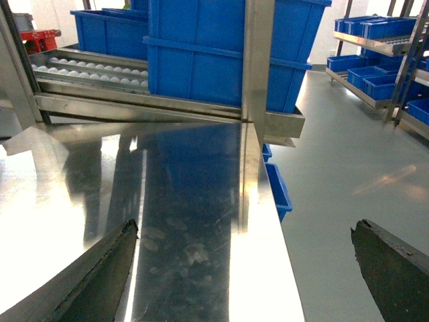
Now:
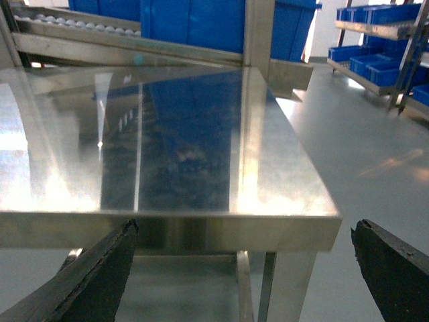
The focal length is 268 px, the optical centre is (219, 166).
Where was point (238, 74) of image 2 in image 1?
[237, 131]
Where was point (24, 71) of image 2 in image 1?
[45, 130]
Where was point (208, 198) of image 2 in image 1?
[212, 309]
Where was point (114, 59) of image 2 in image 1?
[125, 115]
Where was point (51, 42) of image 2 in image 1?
[68, 102]
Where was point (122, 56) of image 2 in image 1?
[132, 112]
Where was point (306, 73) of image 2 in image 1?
[300, 124]
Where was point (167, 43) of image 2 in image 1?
[172, 100]
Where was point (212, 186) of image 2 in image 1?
[214, 296]
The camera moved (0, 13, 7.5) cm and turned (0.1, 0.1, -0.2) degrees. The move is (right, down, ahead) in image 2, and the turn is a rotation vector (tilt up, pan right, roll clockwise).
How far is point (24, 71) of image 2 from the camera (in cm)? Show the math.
In image 1: (45, 130)
Lens distortion: small
Corrected for the turn = (45, 130) rotated by (-0.1, -0.1, 0.2) degrees = (45, 130)
Shift in y = 130 − 71 = 59 px
Pixels from centre = 130 − 166 = -36 px
Depth = (focal length × move down − pixels from centre × move ahead) / shift = (268 × 13 − (-36) × 7.5) / 59 = (3484 − (-270)) / 59 = 3754 / 59 = 63.6 cm
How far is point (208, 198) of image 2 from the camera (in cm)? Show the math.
In image 1: (212, 309)
Lens distortion: small
Corrected for the turn = (212, 309) rotated by (-0.1, -0.1, 0.2) degrees = (211, 310)
Shift in y = 310 − 198 = 112 px
Pixels from centre = 310 − 166 = 144 px
Depth = (focal length × move down − pixels from centre × move ahead) / shift = (268 × 13 − 144 × 7.5) / 112 = (3484 − 1080) / 112 = 2404 / 112 = 21.5 cm
